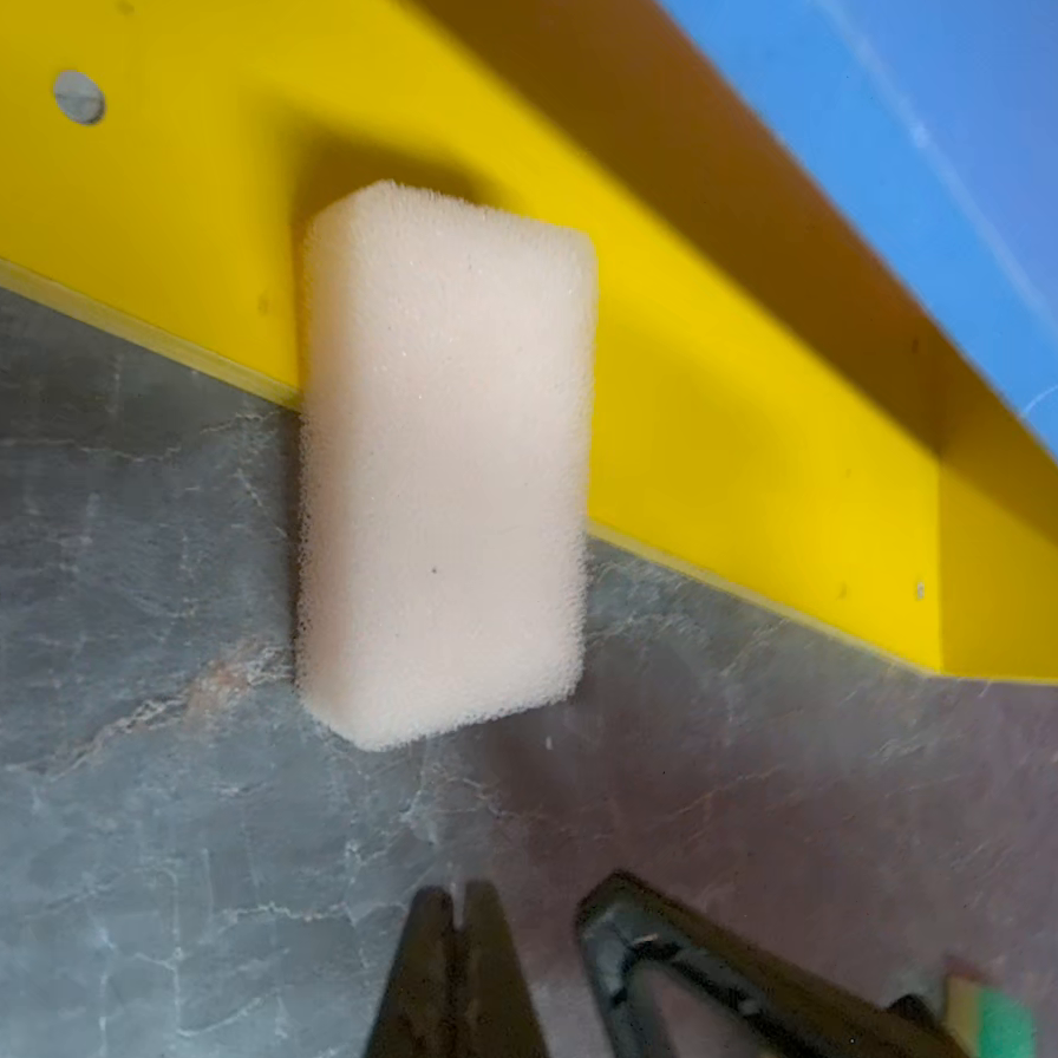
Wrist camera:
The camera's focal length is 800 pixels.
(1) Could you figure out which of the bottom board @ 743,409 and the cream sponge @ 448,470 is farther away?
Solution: The bottom board
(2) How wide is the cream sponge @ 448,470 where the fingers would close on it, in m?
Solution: 0.072 m
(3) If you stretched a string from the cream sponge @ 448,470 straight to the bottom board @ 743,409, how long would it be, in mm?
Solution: 181 mm
